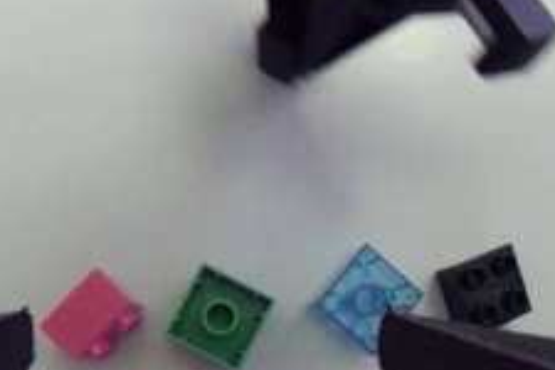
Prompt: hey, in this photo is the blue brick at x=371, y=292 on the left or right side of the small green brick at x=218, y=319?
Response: Right.

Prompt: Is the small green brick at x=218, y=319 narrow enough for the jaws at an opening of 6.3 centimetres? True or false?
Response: True.

